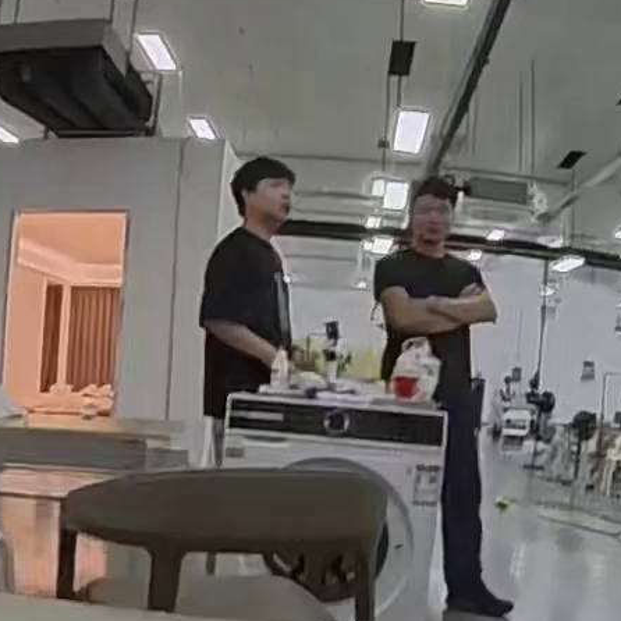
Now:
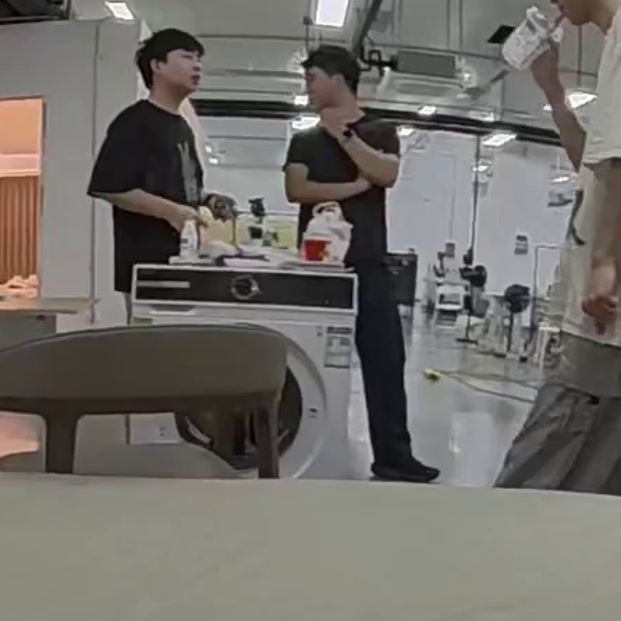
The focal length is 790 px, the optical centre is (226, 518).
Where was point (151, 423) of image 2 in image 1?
[242, 558]
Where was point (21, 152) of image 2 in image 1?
[103, 263]
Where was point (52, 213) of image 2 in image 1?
[130, 325]
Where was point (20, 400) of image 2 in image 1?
[119, 531]
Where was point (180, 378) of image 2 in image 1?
[280, 517]
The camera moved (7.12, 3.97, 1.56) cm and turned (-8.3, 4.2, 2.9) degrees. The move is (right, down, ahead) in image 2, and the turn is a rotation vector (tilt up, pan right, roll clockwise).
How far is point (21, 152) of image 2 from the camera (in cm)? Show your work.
Match in image 1: (103, 263)
Lens distortion: too large to triangulate
Depth ≈ 659.4 cm
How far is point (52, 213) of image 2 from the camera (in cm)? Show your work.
Match in image 1: (130, 325)
Lens distortion: too large to triangulate
Depth ≈ 664.1 cm
